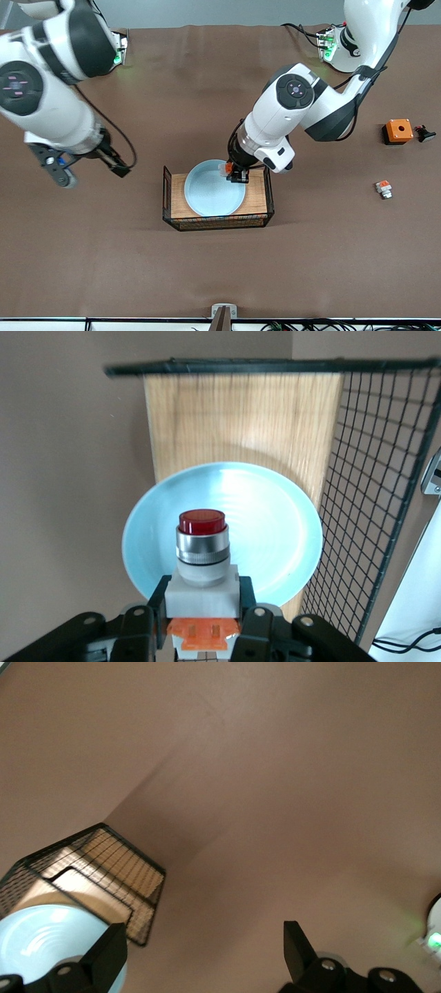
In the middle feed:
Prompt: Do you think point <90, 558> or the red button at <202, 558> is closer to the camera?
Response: The red button at <202, 558> is nearer.

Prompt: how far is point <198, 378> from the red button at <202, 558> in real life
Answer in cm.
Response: Roughly 13.9 centimetres in a straight line.

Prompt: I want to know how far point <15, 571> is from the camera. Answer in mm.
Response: Maybe 454 millimetres.

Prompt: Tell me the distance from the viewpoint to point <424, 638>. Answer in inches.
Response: Looks like 25.1 inches.

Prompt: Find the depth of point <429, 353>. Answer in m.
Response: The camera is 0.346 metres from point <429, 353>.

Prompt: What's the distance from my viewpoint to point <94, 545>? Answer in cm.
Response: Roughly 44.3 centimetres from the viewpoint.

